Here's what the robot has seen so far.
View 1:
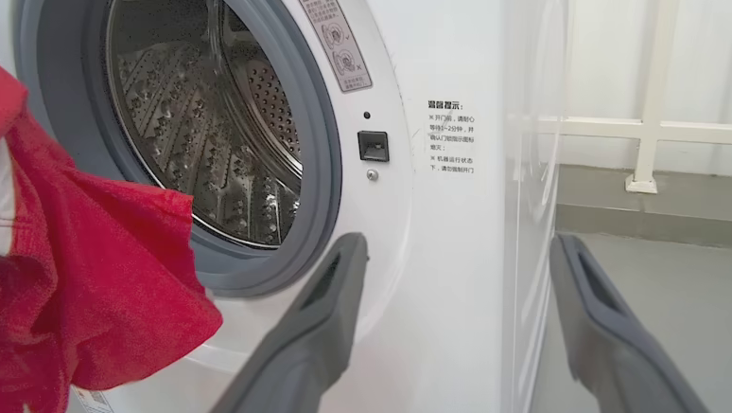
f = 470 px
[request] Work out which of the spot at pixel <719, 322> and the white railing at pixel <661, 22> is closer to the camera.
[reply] the spot at pixel <719, 322>
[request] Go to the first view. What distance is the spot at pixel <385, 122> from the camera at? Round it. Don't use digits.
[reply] thirty-three centimetres
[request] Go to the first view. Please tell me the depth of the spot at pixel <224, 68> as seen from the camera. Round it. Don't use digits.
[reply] eighty-three centimetres
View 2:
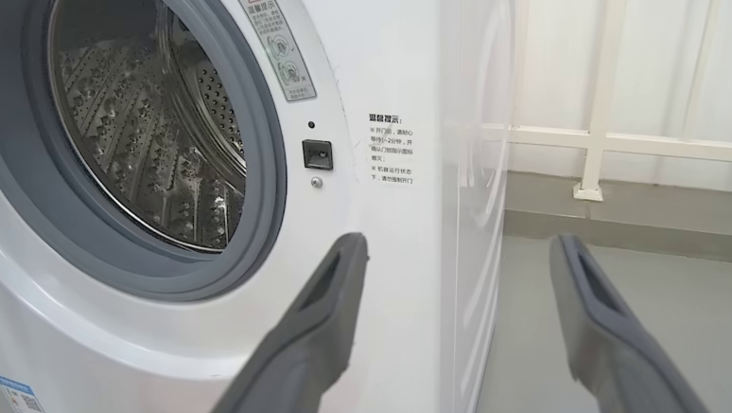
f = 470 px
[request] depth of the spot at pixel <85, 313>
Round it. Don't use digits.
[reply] fifty-five centimetres
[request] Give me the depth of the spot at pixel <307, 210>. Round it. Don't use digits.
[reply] thirty-eight centimetres
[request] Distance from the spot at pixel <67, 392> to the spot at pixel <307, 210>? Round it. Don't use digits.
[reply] forty-four centimetres
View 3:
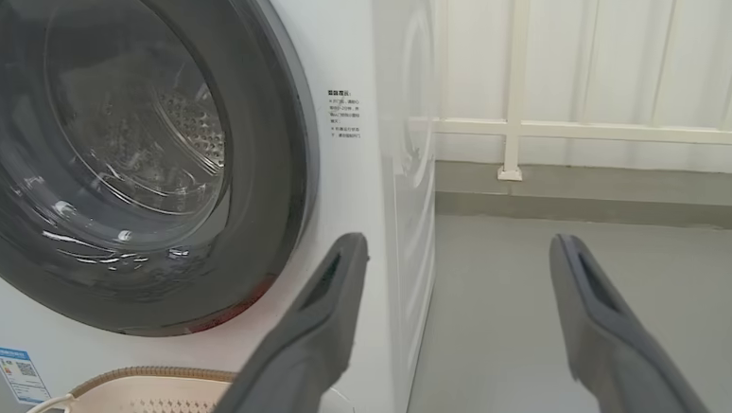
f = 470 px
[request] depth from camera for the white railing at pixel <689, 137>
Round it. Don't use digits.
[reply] one hundred twenty-one centimetres
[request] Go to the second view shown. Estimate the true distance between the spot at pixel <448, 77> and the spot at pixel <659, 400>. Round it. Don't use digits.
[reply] twenty-five centimetres
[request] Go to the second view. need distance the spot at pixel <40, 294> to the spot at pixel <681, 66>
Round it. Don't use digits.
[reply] one hundred thirty-two centimetres
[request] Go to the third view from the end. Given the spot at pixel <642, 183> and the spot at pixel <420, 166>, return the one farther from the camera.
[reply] the spot at pixel <642, 183>
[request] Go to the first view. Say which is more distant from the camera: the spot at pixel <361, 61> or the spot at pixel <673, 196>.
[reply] the spot at pixel <673, 196>
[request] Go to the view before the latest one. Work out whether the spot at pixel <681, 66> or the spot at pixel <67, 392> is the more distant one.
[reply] the spot at pixel <681, 66>
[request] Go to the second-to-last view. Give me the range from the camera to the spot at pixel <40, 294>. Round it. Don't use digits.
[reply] fifty-six centimetres
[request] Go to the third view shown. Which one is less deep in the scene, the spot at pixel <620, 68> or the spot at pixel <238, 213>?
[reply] the spot at pixel <238, 213>
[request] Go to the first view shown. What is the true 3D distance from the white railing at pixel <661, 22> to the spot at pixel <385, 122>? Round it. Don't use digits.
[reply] ninety-three centimetres
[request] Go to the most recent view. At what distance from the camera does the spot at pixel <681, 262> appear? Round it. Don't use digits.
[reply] one hundred two centimetres
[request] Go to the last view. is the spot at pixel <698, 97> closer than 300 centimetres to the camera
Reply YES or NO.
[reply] YES
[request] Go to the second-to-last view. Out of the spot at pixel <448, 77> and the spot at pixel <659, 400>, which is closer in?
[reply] the spot at pixel <659, 400>
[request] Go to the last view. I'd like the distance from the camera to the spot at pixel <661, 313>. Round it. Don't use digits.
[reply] eighty-seven centimetres
